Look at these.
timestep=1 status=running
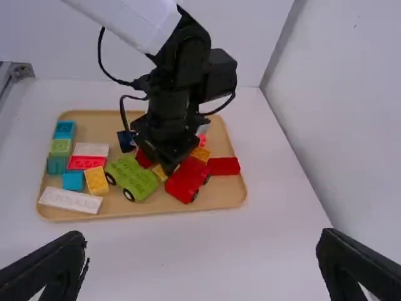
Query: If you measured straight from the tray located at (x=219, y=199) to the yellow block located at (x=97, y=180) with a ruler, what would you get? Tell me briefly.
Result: Estimated: 0.229 metres.
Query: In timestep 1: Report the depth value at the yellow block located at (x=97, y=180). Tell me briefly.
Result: Depth: 0.438 metres.
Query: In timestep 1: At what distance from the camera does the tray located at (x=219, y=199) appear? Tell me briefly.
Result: About 0.485 metres.
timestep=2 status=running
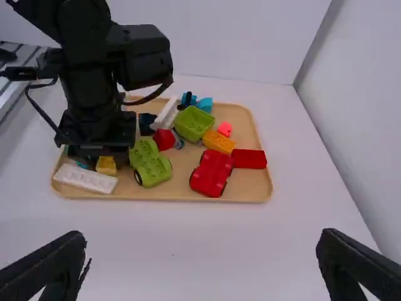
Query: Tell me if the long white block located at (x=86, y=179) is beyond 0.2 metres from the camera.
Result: Yes.
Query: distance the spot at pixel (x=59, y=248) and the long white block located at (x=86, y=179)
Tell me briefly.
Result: 0.349 metres or so.
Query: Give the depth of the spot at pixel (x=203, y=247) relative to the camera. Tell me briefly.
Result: Maybe 0.369 metres.
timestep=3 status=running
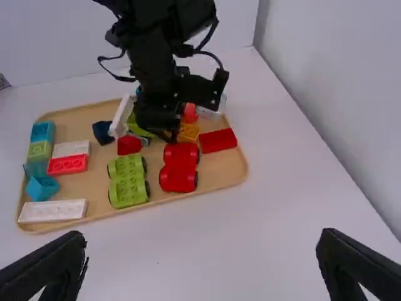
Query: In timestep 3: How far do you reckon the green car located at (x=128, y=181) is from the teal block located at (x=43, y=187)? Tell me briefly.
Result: Straight line: 0.133 metres.
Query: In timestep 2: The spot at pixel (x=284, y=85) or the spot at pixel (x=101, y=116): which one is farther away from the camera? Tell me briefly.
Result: the spot at pixel (x=284, y=85)
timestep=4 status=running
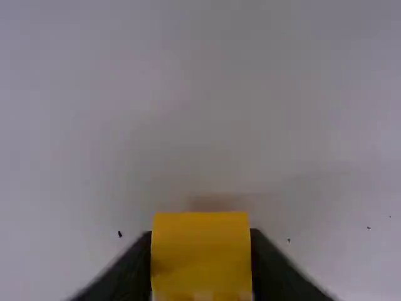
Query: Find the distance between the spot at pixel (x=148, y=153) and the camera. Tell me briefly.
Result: Depth: 0.085 metres.
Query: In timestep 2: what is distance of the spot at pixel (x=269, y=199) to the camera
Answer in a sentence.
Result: It's about 0.434 metres away.
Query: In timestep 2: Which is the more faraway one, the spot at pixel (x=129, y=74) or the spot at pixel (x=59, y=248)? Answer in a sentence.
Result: I'd go with the spot at pixel (x=129, y=74).
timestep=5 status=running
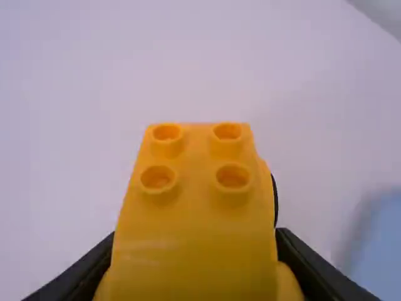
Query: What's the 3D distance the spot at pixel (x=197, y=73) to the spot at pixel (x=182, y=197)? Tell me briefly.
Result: 0.181 metres or so.
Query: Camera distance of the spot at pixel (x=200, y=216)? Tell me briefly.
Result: 0.062 metres, roughly.
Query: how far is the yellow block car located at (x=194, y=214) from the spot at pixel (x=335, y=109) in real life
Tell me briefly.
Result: 0.234 metres or so.
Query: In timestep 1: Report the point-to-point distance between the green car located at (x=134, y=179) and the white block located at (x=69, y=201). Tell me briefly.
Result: roughly 0.112 metres
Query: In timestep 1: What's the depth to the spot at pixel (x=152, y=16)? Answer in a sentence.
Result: It's 0.219 metres away.
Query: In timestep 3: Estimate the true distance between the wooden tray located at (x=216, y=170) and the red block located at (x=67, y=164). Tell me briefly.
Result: Just about 0.263 metres.
